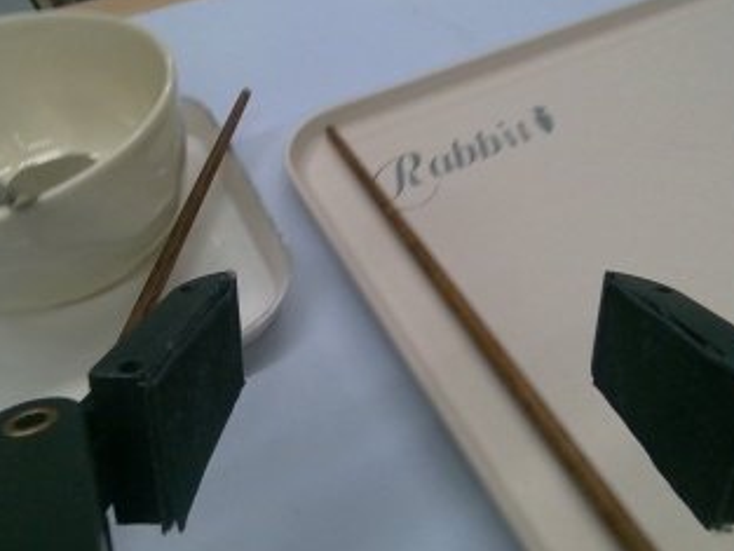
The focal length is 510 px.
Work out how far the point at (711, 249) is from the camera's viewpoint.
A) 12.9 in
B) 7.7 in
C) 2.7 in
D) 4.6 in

B) 7.7 in

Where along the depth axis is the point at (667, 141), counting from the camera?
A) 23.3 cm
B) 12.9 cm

A) 23.3 cm

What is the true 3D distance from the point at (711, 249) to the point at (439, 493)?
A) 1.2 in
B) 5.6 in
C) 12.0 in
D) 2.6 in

B) 5.6 in

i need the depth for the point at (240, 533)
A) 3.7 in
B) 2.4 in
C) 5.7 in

C) 5.7 in

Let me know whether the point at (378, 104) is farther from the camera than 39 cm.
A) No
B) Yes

A) No

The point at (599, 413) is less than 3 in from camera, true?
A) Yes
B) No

B) No

